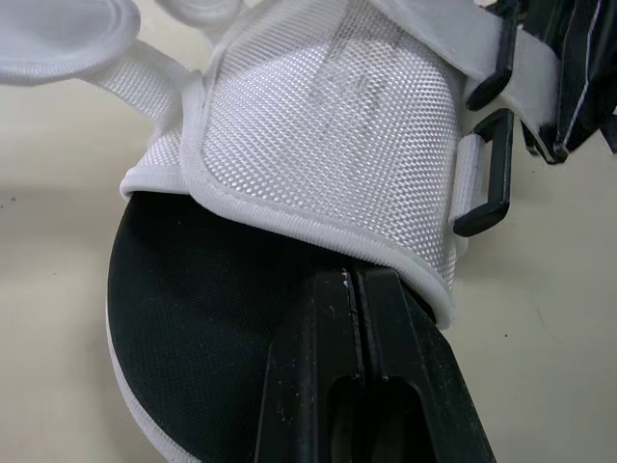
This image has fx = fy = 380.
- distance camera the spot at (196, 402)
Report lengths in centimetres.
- ~8.3 centimeters
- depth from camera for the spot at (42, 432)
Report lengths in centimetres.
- ~8.9 centimeters
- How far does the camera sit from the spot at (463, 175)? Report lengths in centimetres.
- ~10.1 centimeters
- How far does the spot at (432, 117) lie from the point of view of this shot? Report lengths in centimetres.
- ~10.0 centimeters
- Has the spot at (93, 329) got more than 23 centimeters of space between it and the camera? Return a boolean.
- false
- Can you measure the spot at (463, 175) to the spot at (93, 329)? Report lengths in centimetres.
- ~11.1 centimeters
